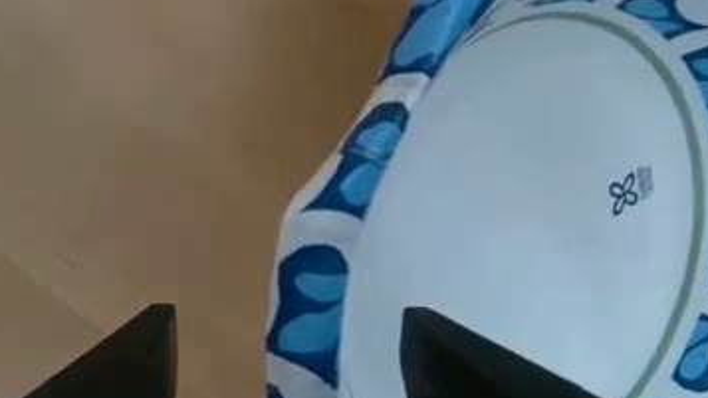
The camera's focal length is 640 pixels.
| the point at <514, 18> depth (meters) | 0.16 |
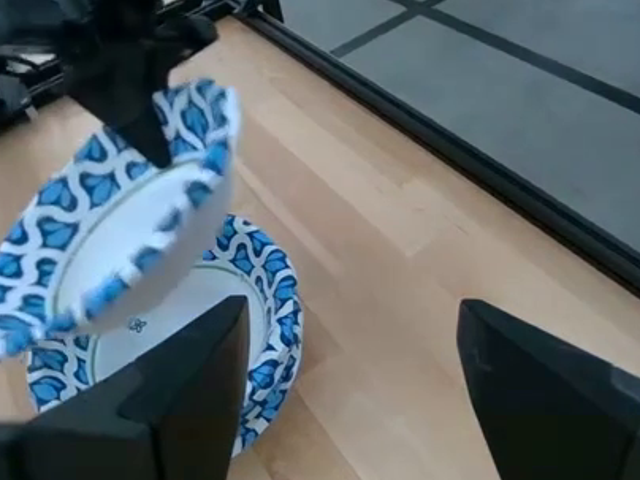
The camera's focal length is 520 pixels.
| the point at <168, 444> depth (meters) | 0.06 |
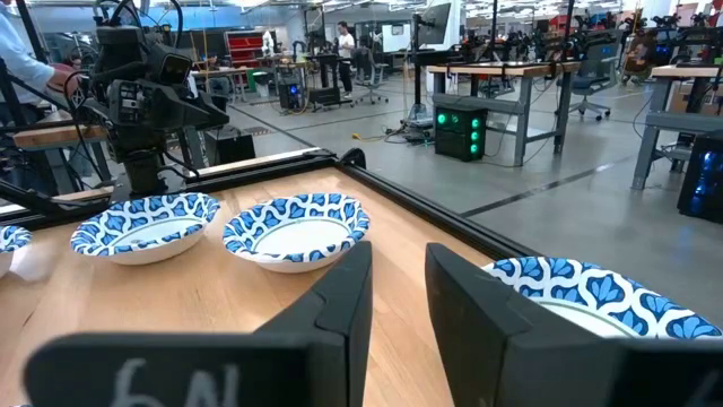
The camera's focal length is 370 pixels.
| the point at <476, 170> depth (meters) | 3.55 |
